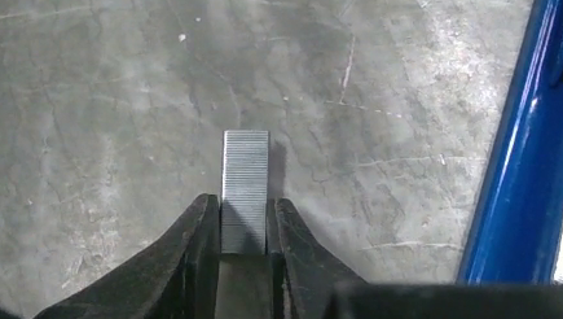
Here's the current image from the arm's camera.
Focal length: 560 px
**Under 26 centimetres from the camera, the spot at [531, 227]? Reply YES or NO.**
YES

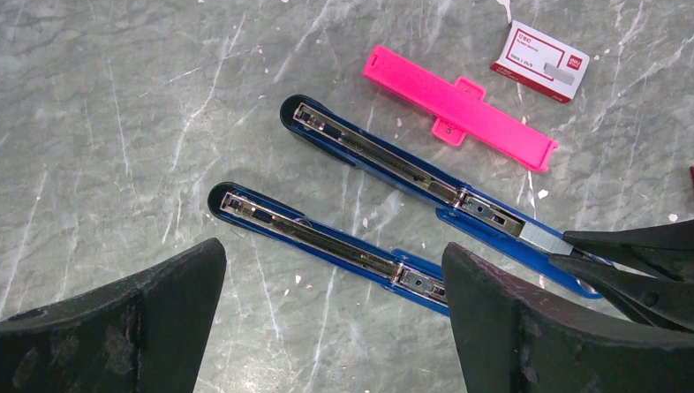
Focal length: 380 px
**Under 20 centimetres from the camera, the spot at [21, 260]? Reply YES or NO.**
NO

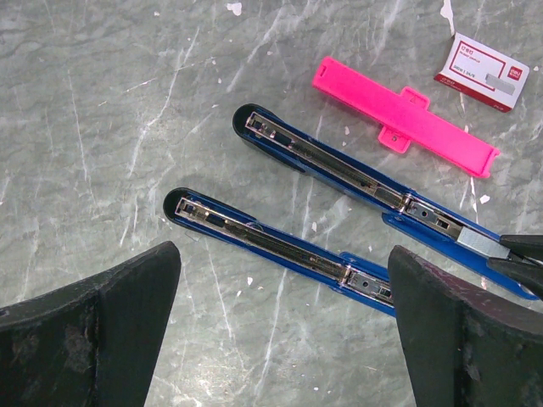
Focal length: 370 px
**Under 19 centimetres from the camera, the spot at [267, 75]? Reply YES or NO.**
NO

